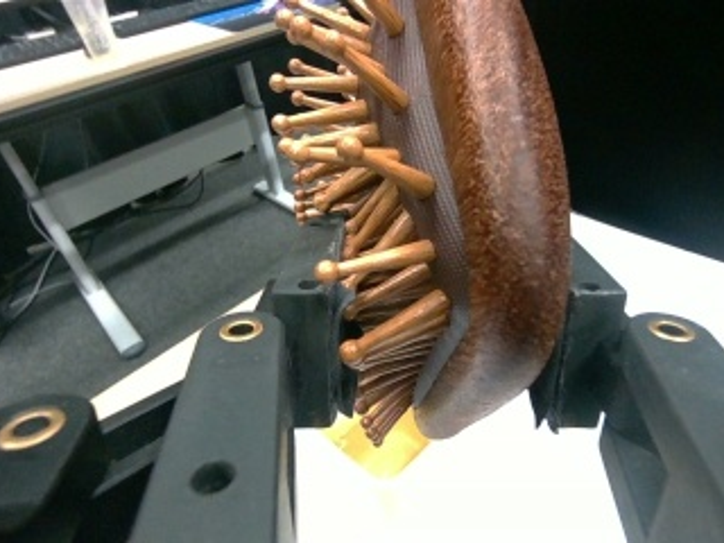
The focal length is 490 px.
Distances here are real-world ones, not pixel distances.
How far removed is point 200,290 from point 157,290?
145 mm

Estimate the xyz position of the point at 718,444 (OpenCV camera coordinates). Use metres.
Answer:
(0.041, 0.020, 0.053)

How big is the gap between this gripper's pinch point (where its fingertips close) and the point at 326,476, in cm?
31.0

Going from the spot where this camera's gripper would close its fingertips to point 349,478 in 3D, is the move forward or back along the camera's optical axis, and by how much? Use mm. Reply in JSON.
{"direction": "forward", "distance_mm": 260}

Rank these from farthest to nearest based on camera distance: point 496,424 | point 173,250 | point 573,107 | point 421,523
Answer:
1. point 173,250
2. point 573,107
3. point 496,424
4. point 421,523

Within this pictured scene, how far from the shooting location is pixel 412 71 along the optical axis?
0.282ft

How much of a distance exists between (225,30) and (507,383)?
1.298m

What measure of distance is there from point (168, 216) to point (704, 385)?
207.9cm

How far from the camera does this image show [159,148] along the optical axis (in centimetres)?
160.7

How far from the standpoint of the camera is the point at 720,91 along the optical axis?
511mm

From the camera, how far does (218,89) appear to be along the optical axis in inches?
68.81

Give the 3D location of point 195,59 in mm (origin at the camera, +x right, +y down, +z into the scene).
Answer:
(-341, -437, 1034)

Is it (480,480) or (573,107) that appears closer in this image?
(480,480)

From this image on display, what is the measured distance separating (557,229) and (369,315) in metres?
0.040

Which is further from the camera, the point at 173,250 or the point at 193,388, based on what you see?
the point at 173,250

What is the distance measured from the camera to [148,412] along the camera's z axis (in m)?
0.074

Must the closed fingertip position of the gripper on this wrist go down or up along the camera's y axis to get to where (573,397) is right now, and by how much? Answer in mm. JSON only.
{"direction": "down", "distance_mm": 28}

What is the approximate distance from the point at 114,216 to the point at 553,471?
1.955 metres

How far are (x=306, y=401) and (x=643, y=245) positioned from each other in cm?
54.5

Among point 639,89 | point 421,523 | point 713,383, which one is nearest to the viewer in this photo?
point 713,383

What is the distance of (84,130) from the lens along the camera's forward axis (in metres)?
1.531

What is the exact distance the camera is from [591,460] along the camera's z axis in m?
0.350

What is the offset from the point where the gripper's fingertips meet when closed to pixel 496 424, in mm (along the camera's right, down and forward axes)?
(96, 126, 277)

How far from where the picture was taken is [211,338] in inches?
2.92

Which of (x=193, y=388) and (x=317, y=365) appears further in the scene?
(x=317, y=365)

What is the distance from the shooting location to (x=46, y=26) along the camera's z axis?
4.515 feet

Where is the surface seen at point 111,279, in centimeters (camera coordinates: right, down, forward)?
(-82.4, 2.7, 167.6)
